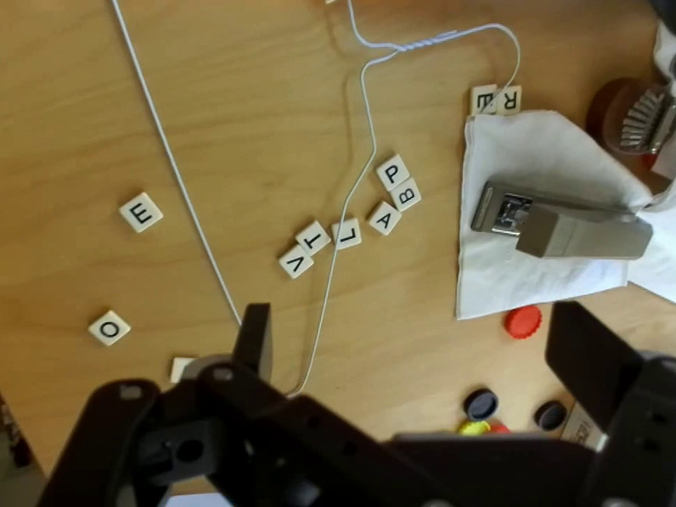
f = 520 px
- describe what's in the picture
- A wrist-camera view of a wooden table with scattered letter tiles, a thin white cord, a grey-brown device on a white cloth or napkin, and some bottle caps, with a black gripper at the bottom.
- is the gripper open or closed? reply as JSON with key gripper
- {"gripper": "open"}
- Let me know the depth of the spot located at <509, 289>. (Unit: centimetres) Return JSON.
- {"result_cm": 42.7}
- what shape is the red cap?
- round, like a disc
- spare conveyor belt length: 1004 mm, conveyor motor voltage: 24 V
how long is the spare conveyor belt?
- 1004 mm
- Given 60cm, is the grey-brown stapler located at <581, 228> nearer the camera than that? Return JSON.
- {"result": true}
